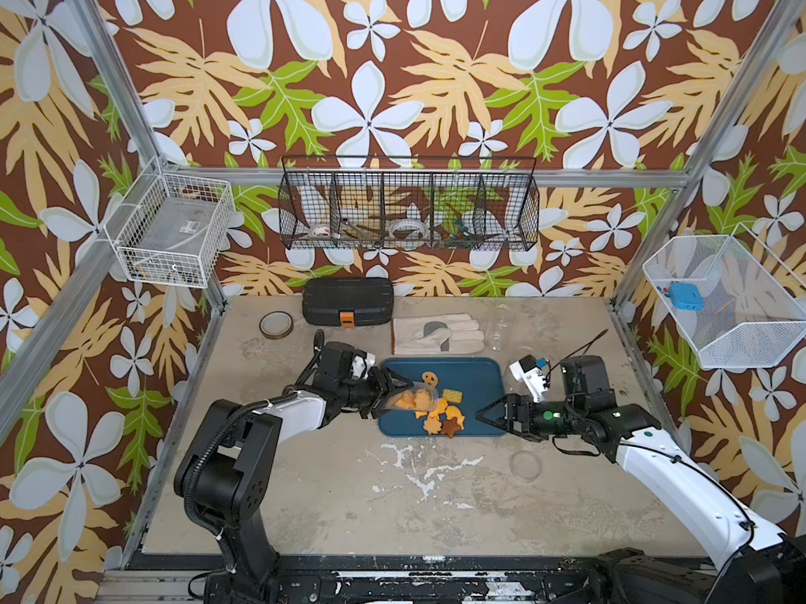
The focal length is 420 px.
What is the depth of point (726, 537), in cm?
43.6
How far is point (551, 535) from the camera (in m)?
0.83
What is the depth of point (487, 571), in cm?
78.8
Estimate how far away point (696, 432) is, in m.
0.96
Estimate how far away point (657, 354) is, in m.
1.11
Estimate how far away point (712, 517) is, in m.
0.45
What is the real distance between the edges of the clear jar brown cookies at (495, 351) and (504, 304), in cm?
14.1
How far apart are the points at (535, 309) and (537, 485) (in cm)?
52.8
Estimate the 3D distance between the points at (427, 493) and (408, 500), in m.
0.04
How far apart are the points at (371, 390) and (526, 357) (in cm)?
30.8
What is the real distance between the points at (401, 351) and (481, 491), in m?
0.40
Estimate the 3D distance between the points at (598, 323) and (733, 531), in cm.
85.1
